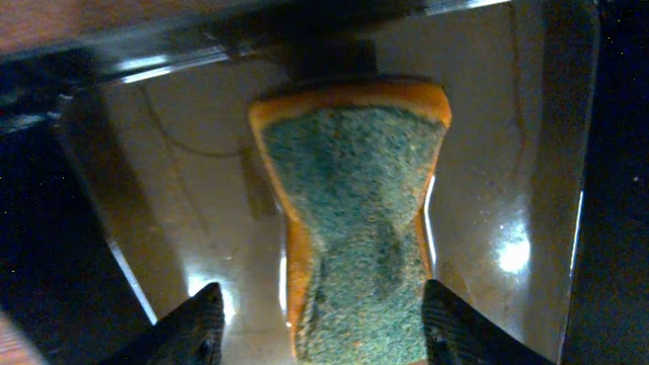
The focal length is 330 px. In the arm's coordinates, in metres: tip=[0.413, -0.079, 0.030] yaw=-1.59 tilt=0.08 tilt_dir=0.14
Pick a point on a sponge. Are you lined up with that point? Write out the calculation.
Sponge: pixel (354, 203)
Where the gripper would land: (323, 264)
Error right in the image ≈ 0.010 m
Error up in the image ≈ 0.022 m
Image right, in the arm's axes = (cos(yaw), sin(yaw)) = (cos(-1.59), sin(-1.59)) = (-0.019, -1.000)
Image up, in the arm's axes = (-sin(yaw), cos(yaw)) = (1.000, -0.019)
Move = error right × image right + error up × image up = 0.010 × (-0.019, -1.000) + 0.022 × (1.000, -0.019) = (0.022, -0.010) m
Target = tip + move = (0.413, -0.079) + (0.022, -0.010) = (0.435, -0.089) m
Length of the move = √(0.022² + (-0.010)²) = 0.024 m
Lined up (within 0.02 m)? 0.024 ≥ 0.02, so no
